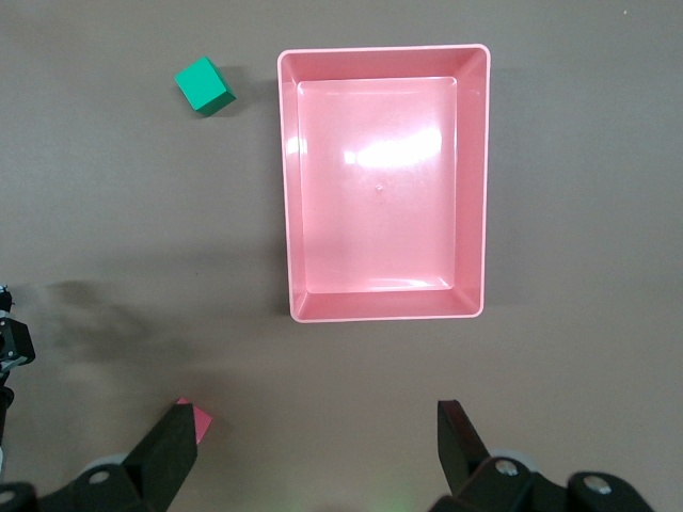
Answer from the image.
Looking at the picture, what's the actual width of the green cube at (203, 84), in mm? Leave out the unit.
51
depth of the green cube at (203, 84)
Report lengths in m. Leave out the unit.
0.51
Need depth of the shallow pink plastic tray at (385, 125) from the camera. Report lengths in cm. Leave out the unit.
57
